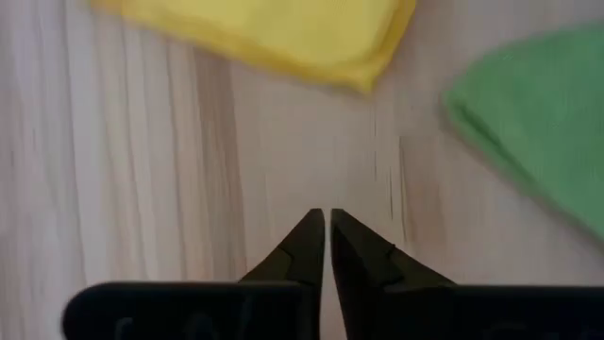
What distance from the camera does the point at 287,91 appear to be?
0.660ft

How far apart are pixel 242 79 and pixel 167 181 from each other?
0.294ft

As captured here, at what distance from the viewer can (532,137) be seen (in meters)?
0.167

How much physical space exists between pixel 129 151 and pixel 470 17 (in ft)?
0.804

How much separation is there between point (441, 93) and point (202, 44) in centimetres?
16.3

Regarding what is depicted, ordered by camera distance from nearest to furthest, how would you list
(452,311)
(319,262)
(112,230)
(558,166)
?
(452,311) < (319,262) < (558,166) < (112,230)

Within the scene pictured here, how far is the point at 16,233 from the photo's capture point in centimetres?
24.5

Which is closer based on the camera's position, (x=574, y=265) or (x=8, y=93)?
(x=574, y=265)

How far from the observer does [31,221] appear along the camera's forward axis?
0.795 feet

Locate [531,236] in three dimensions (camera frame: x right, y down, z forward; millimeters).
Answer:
(128, 36, 170)

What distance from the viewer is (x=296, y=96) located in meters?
0.200

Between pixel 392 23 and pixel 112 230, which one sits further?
pixel 112 230

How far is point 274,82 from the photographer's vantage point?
20.3cm

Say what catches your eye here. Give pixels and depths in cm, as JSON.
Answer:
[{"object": "yellow towel", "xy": [275, 33], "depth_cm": 20.1}, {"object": "green towel", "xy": [538, 113], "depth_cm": 16.6}]

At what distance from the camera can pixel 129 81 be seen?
22.7 cm

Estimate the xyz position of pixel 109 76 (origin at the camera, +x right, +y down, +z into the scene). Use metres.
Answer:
(-0.148, -0.073, 0.231)

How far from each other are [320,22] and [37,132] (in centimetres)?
24.0

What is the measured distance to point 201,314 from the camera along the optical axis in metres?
0.035
